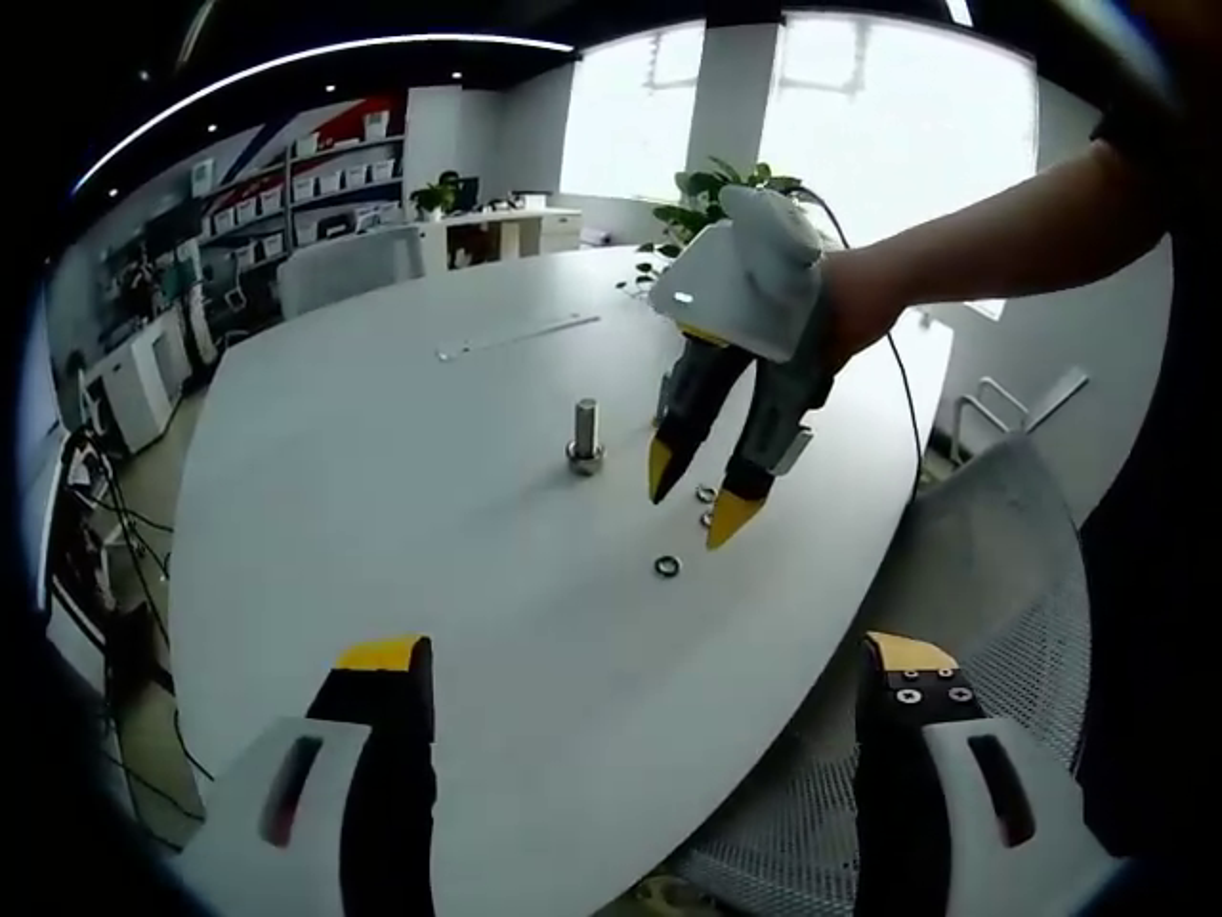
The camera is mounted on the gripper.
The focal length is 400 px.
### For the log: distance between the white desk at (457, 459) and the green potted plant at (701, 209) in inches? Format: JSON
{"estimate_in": 33.7}

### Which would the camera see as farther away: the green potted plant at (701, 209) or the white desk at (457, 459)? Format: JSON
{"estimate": "green potted plant"}

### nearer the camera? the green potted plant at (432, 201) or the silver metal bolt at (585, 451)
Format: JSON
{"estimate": "silver metal bolt"}

